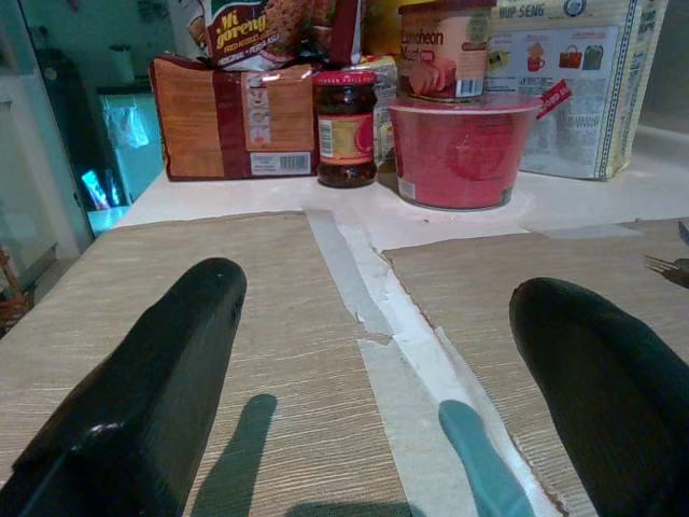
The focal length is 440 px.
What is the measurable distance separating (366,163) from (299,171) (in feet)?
0.269

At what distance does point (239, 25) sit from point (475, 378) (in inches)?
15.33

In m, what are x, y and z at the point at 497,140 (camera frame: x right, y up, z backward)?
(0.119, 0.091, -0.337)

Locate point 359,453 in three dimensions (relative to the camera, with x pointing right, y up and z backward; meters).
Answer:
(0.005, -0.068, -0.151)

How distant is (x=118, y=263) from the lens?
290mm

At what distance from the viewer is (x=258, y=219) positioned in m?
0.358

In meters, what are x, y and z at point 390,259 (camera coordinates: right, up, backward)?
(0.029, -0.001, -0.287)

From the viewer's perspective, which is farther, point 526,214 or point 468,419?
point 526,214

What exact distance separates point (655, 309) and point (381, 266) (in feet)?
0.492

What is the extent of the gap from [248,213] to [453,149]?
175mm

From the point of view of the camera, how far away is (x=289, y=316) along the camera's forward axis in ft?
0.754

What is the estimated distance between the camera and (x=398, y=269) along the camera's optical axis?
27.2cm

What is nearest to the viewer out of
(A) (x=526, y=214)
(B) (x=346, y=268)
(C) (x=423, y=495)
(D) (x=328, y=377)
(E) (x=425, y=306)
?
(C) (x=423, y=495)

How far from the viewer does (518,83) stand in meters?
0.433

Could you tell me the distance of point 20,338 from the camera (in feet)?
0.707

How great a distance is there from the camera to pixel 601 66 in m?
0.379

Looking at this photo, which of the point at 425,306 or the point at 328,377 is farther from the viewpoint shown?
the point at 425,306

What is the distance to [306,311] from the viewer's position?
233 millimetres

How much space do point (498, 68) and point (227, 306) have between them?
44.1cm

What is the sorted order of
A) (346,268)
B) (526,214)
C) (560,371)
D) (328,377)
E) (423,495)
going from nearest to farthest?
(560,371) → (423,495) → (328,377) → (346,268) → (526,214)

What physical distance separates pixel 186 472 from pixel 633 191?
0.452m

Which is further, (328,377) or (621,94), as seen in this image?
(621,94)

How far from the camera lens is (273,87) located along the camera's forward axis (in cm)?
43.2
